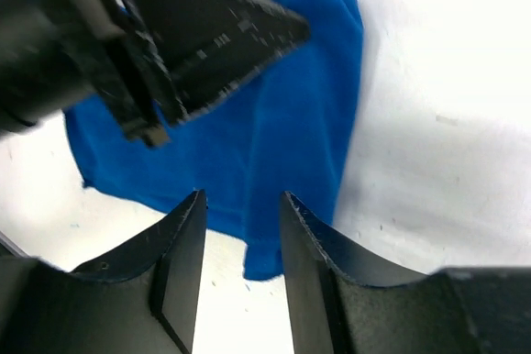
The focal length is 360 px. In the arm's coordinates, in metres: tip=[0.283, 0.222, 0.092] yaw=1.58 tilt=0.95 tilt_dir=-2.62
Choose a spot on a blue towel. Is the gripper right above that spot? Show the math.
Blue towel: pixel (252, 147)
Where the gripper would land: (303, 180)
Offset right in the picture ≈ -0.028 m
Offset up in the picture ≈ 0.018 m
Picture right, in the arm's axes = (cos(yaw), sin(yaw)) = (cos(1.58), sin(1.58)) = (-0.009, 1.000)
Picture up, in the arm's axes = (-sin(yaw), cos(yaw)) = (-1.000, -0.009)
Move = offset right * picture right + offset up * picture up = -0.028 * (-0.009, 1.000) + 0.018 * (-1.000, -0.009) = (-0.018, -0.028) m
Goal = tip + move = (0.283, 0.222) + (-0.018, -0.028) = (0.265, 0.194) m
Distance to move = sqrt((-0.018)^2 + (-0.028)^2) = 0.033 m
Lined up (within 0.02 m)? 0.033 >= 0.02, so no
